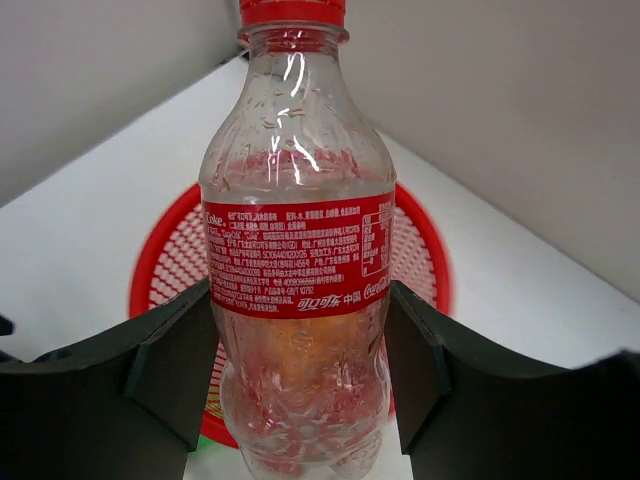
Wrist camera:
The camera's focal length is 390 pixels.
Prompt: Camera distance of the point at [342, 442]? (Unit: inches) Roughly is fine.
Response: 5

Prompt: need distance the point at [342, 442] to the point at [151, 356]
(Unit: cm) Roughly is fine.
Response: 8

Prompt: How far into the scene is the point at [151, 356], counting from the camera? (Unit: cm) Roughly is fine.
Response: 9

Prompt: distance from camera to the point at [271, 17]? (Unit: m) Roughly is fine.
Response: 0.11

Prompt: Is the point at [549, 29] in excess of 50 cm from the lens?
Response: No

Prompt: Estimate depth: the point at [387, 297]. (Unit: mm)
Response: 130

